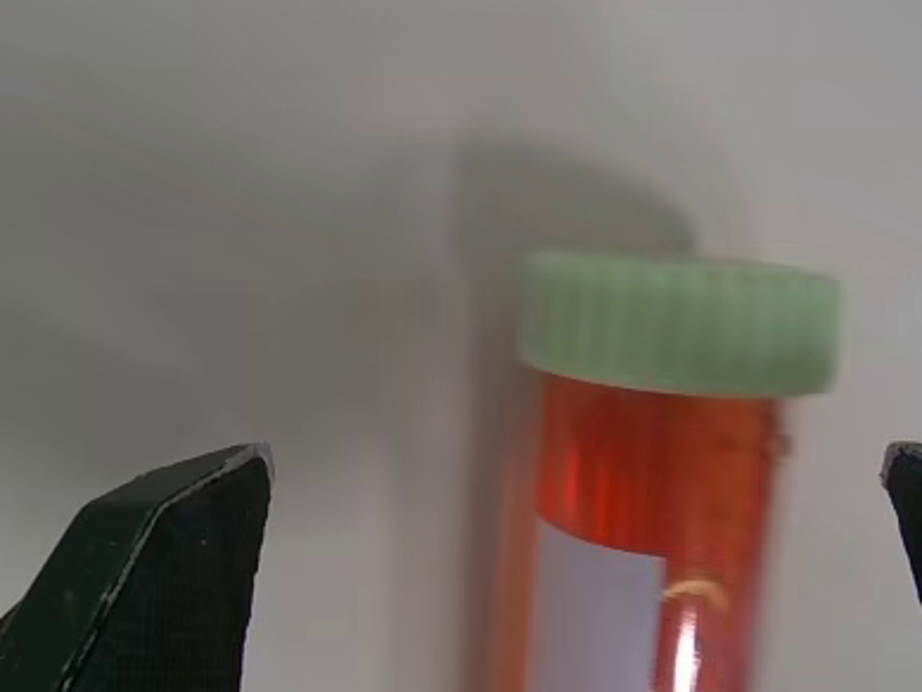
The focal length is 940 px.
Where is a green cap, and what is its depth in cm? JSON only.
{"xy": [702, 328], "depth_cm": 9.5}
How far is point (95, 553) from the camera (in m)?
0.069
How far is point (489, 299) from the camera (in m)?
0.113
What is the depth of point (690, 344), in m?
0.095
